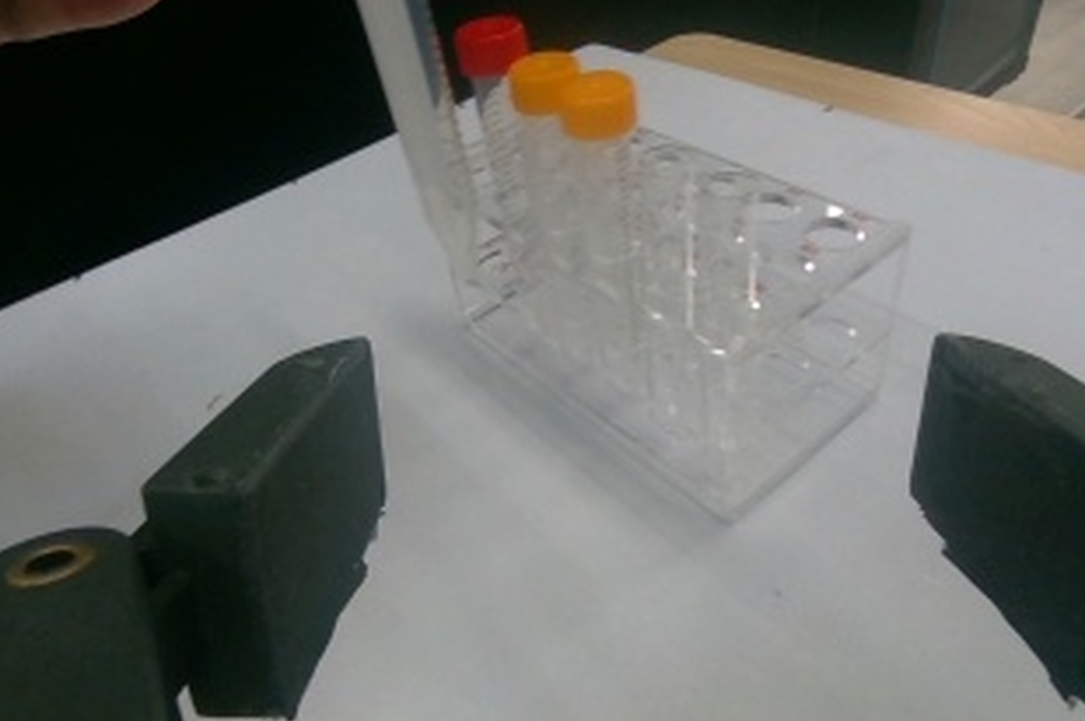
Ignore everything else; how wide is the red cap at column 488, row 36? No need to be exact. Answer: 2 cm
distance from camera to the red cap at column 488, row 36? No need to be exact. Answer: 22 cm
